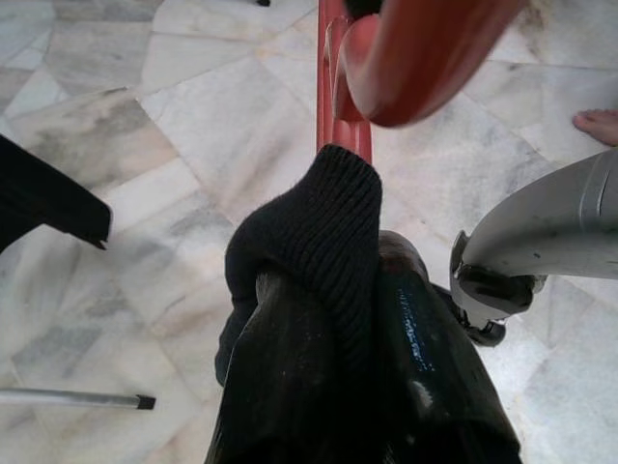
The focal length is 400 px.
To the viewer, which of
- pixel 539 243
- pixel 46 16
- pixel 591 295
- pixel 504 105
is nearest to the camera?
pixel 539 243

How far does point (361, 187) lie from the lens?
7.3 centimetres

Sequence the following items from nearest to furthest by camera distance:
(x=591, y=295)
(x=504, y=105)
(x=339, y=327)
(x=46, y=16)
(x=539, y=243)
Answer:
(x=339, y=327) → (x=539, y=243) → (x=591, y=295) → (x=504, y=105) → (x=46, y=16)

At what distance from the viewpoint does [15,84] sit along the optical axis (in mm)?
1070

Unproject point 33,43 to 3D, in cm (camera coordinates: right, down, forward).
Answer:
(-80.3, -56.7, 111.5)

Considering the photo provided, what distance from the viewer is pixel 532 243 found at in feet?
1.07

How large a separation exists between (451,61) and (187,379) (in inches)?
32.37

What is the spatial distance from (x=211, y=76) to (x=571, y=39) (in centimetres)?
92.7

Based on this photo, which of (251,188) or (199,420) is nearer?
(199,420)

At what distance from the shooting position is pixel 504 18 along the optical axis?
0.07m

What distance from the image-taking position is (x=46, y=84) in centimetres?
106.0

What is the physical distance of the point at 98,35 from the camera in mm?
1102

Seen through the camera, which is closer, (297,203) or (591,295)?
(297,203)

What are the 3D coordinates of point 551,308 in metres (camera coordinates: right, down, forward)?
(0.461, 0.133, 0.740)

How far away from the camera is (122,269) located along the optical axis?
0.88 metres

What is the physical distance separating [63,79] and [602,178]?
125.2 centimetres

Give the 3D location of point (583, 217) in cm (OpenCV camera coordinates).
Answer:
(19.3, -1.5, 27.2)

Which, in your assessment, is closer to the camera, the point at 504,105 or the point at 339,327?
the point at 339,327

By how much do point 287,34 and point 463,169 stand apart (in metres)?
0.59

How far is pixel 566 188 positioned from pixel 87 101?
3.698 ft

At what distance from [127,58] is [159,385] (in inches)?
34.09

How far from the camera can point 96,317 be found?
0.85 metres

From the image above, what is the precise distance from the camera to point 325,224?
0.07 meters
